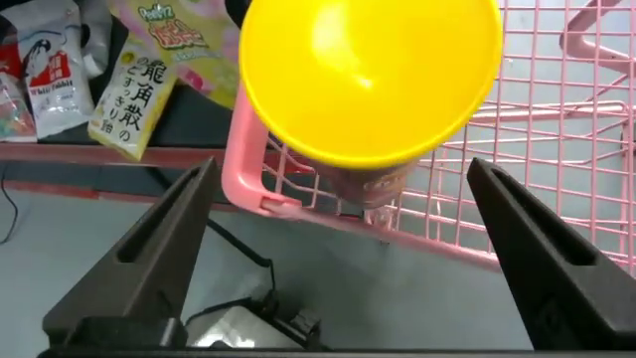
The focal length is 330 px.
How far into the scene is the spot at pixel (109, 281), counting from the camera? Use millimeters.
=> ~70 mm
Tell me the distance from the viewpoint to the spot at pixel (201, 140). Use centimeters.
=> ~46.8 cm
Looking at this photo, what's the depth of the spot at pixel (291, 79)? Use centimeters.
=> ~9.2 cm
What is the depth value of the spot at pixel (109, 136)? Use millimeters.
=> ~489 mm
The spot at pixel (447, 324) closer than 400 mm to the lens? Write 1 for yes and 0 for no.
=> 0
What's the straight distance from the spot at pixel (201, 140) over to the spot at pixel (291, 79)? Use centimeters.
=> ~40.7 cm
